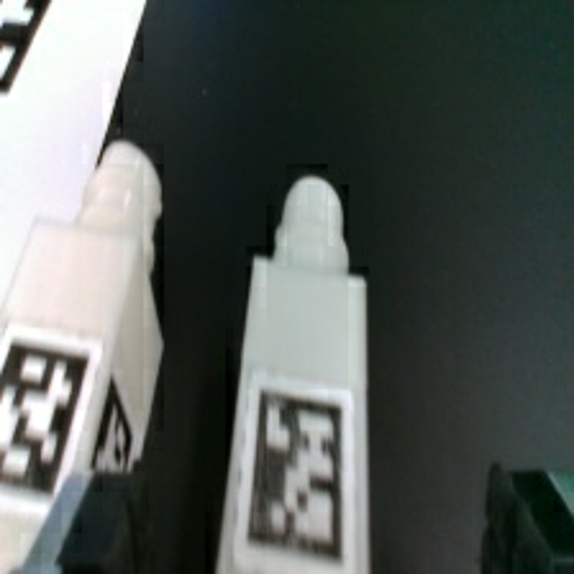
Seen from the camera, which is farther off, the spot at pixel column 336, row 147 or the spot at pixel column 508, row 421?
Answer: the spot at pixel column 336, row 147
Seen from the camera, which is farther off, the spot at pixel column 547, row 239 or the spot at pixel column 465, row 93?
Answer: the spot at pixel column 465, row 93
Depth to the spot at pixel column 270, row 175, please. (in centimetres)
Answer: 16 cm
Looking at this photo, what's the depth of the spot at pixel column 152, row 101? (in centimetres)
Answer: 18 cm
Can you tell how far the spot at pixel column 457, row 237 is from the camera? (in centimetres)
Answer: 16 cm
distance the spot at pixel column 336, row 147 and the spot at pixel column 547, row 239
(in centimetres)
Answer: 8 cm
